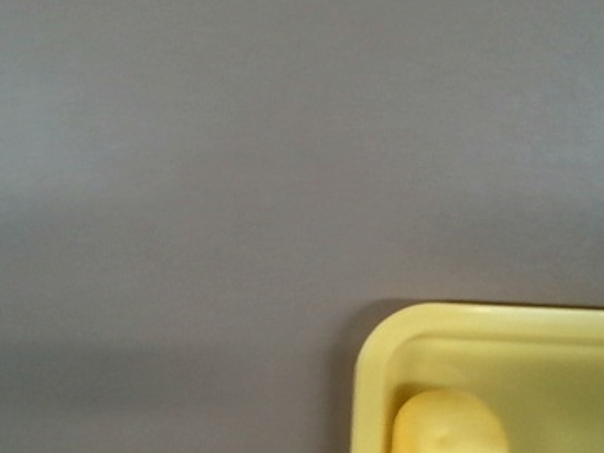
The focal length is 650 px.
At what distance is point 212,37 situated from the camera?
0.34m

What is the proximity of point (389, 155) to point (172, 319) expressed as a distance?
142mm

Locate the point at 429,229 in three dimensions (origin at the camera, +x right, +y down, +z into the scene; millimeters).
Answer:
(65, 2, 337)

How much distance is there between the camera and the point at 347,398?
13.54 inches

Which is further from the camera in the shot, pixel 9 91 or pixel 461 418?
pixel 9 91

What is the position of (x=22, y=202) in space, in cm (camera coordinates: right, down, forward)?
(-15.0, -1.2, 34.6)

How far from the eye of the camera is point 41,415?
0.35 meters

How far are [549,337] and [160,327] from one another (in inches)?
7.98

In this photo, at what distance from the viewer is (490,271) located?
0.34 m

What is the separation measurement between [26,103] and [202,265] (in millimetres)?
126

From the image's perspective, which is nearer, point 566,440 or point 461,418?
point 461,418

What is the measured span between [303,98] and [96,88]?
4.24 inches

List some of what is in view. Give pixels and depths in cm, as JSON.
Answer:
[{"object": "potato", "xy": [450, 450], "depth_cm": 31.0}]

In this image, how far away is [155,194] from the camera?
34.2 centimetres

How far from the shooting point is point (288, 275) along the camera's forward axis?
0.34 m

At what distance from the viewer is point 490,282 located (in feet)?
1.11

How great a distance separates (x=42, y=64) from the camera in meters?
0.34
